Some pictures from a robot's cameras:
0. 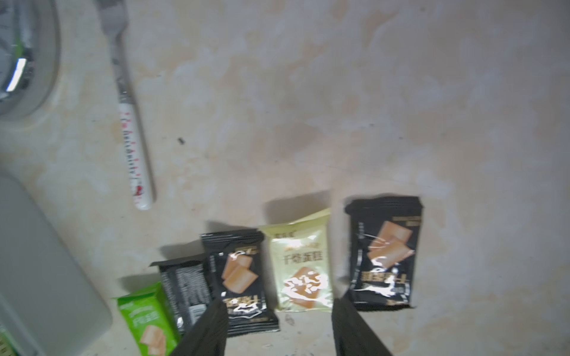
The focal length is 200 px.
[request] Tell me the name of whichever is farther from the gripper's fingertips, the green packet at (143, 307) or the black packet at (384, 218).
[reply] the green packet
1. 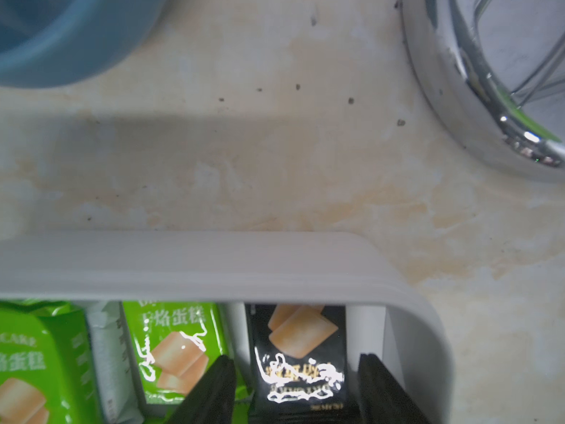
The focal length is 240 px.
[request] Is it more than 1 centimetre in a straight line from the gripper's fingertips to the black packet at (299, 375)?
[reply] yes
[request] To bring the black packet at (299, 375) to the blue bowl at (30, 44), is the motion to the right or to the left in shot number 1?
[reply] left
